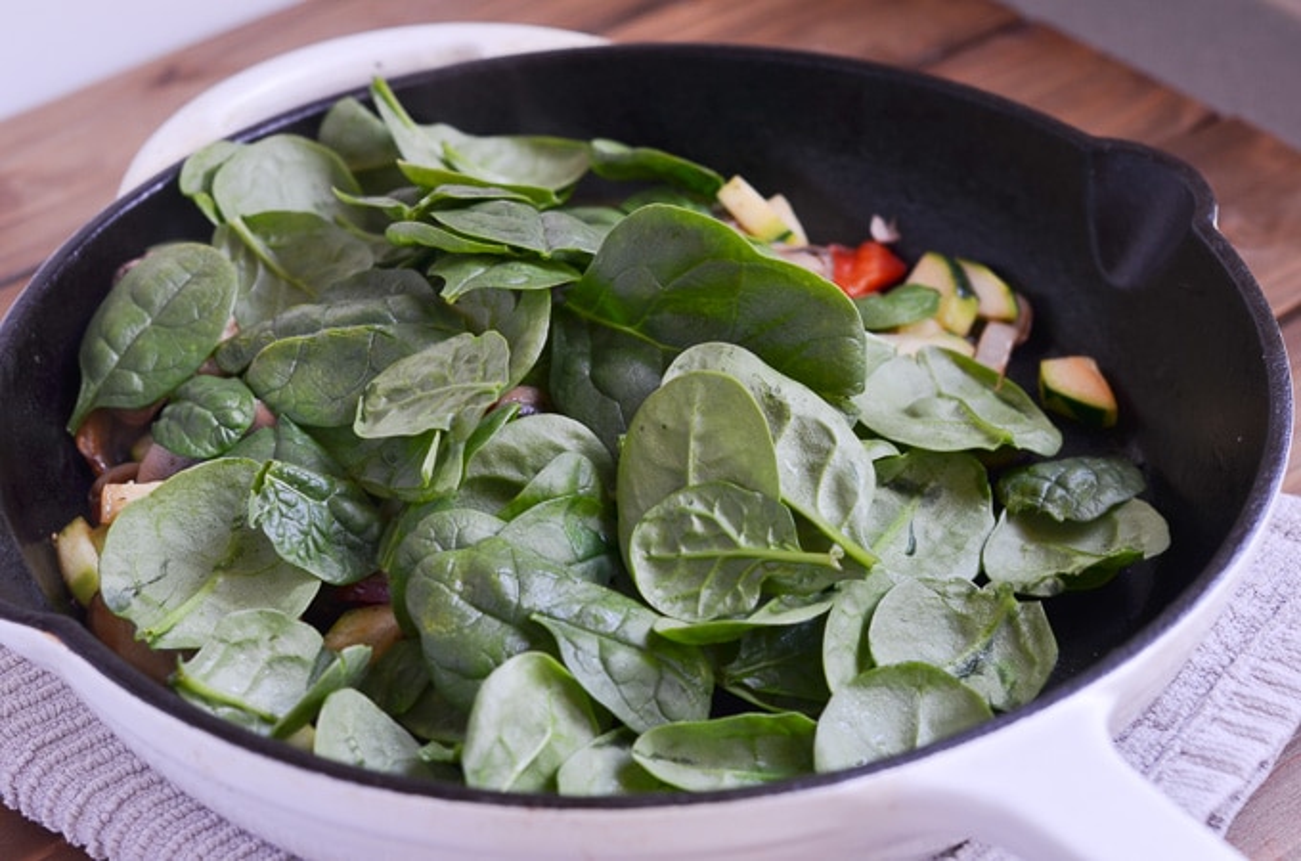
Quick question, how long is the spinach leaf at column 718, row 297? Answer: 5.7 cm.
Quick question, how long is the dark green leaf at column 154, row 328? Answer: 5.1 cm.
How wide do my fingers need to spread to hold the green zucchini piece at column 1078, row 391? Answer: 1.5 cm.
